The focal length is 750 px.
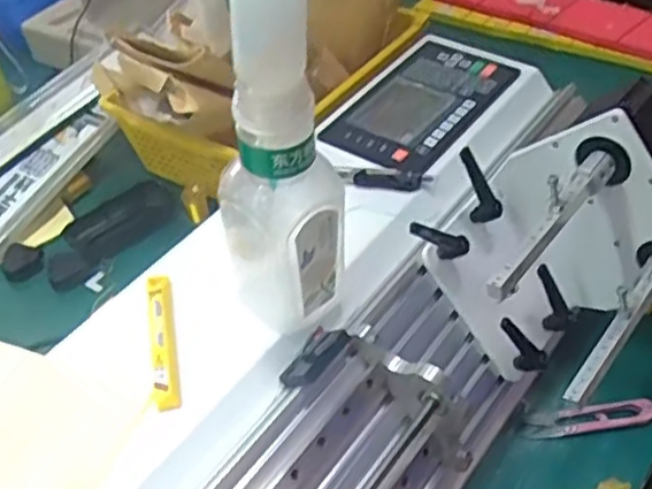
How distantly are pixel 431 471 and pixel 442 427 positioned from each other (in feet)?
0.14

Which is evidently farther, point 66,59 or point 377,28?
point 66,59

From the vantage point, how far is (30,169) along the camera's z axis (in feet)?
2.52

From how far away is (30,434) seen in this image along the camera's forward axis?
1.390 feet

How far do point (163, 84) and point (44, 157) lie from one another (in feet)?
0.64

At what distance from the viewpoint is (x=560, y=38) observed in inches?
36.28

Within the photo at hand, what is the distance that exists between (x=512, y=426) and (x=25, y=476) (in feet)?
1.10

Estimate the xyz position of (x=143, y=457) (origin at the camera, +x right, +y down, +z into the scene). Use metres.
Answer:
(-0.100, 0.116, 0.402)

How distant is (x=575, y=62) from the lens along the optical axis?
0.94 meters

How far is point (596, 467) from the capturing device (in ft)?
1.70

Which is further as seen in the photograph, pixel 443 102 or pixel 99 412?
pixel 443 102

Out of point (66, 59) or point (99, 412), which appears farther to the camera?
point (66, 59)

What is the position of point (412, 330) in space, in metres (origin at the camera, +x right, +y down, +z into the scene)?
(0.059, 0.059, 0.508)

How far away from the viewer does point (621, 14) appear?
2.960ft

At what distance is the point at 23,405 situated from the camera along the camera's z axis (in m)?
0.43

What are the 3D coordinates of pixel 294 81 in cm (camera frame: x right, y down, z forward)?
(-1.4, -7.6, 36.0)

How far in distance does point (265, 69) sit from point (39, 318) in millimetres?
420

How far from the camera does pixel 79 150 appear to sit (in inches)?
31.11

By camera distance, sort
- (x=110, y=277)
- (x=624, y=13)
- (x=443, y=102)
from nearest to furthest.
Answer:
(x=443, y=102), (x=110, y=277), (x=624, y=13)

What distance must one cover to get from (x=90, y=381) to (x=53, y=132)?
43.5 cm

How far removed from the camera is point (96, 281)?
2.326 ft

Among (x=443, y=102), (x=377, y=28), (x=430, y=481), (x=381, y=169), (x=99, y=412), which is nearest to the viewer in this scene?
(x=99, y=412)

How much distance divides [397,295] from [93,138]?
17.09 inches
